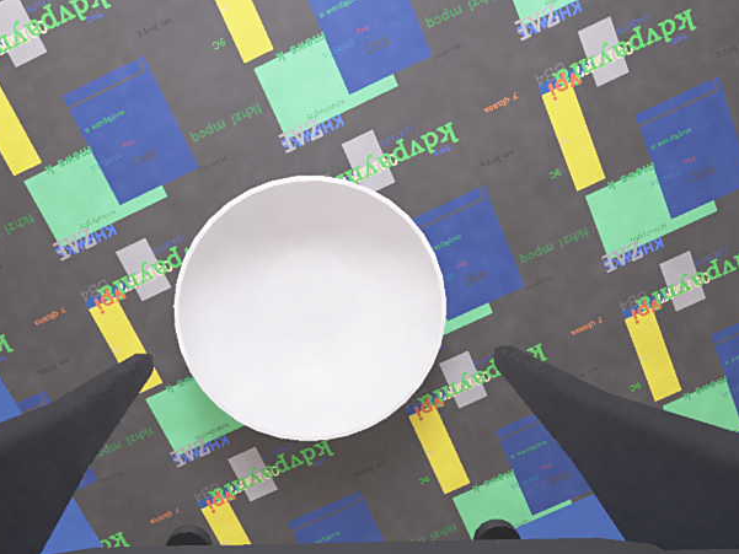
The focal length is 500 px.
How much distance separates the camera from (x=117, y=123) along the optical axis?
1.195ft

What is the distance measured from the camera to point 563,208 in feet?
1.40

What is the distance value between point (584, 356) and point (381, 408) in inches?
7.49

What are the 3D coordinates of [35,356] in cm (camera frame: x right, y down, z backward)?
(-27.4, 6.6, -38.4)

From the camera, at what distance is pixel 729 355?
0.47m

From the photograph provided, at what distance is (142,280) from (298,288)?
0.13 metres

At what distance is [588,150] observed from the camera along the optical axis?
0.42 meters

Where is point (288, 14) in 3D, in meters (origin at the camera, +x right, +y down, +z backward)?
(-0.061, -0.197, -0.370)

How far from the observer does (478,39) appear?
39.3 cm

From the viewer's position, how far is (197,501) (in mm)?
424

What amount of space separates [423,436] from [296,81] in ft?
1.02

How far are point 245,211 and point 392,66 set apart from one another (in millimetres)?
159

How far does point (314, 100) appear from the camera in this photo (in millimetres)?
383

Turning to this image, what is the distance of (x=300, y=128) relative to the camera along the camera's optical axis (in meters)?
0.39

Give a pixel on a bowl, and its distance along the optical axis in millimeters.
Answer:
(310, 307), 405 millimeters
